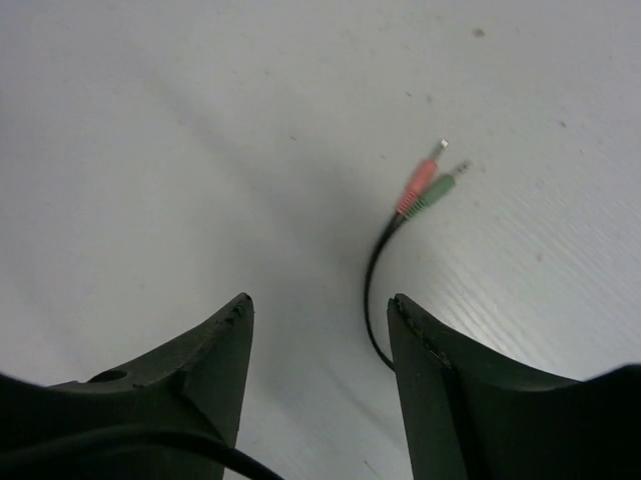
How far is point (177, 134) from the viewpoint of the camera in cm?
25.2

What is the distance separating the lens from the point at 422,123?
0.744 feet

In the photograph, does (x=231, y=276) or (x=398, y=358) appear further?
(x=231, y=276)

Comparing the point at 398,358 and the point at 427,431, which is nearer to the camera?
the point at 427,431

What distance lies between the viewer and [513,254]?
21.3 cm

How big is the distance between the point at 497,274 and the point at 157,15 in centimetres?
27.2

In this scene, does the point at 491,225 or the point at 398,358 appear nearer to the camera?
the point at 398,358

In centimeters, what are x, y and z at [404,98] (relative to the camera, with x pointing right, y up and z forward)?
(4.6, 8.4, 23.0)

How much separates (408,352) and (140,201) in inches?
8.15

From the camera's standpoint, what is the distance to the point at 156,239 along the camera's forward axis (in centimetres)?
24.9

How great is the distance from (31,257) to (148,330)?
0.10m

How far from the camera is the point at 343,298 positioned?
0.23 metres

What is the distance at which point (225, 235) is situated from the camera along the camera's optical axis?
9.50 inches

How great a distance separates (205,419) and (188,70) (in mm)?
234

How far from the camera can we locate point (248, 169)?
0.795ft

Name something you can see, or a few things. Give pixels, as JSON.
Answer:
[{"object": "cable", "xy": [369, 279]}]

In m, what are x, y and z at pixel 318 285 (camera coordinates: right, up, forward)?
(-0.004, -0.025, 0.229)

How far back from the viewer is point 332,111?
236 mm
